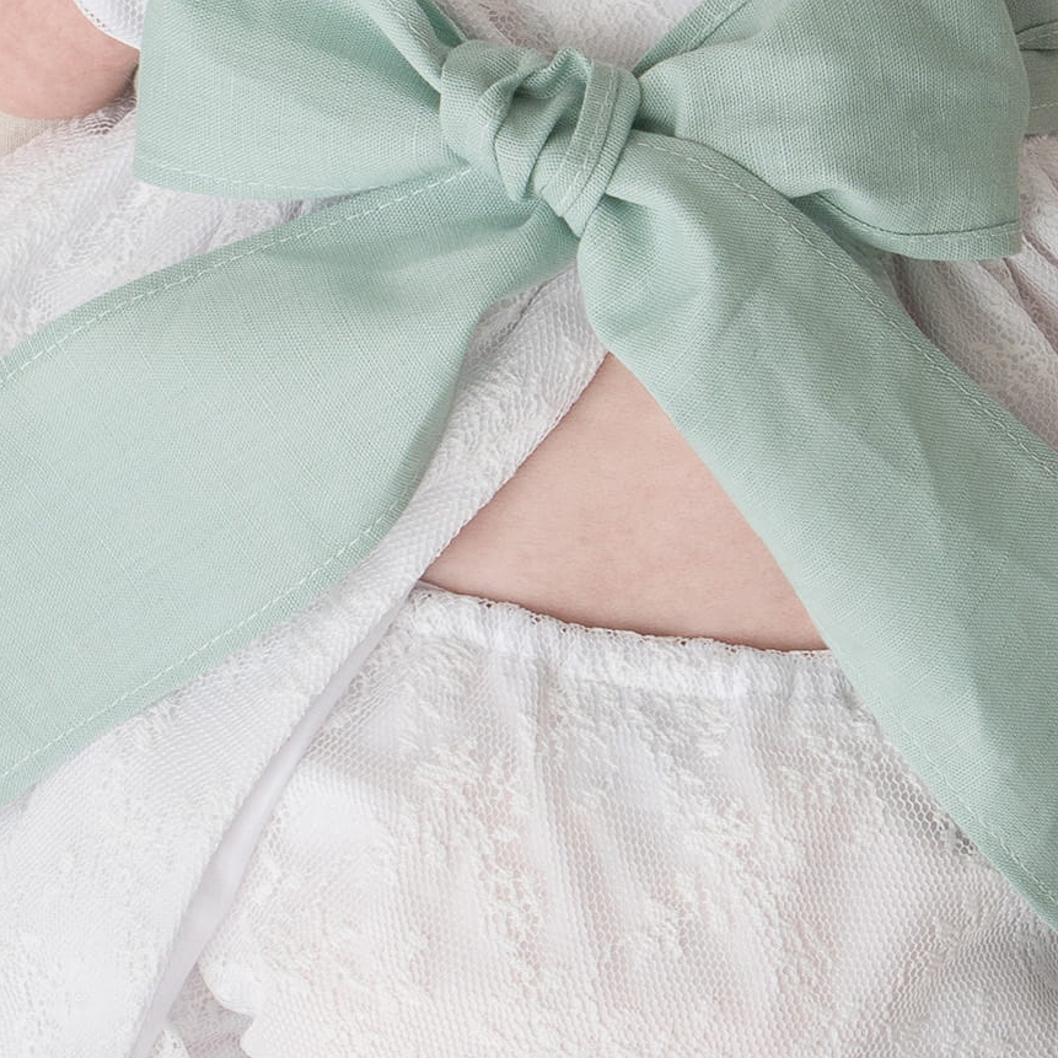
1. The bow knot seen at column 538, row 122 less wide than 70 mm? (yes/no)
yes
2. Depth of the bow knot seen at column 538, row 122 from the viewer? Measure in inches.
approx. 24.4 in
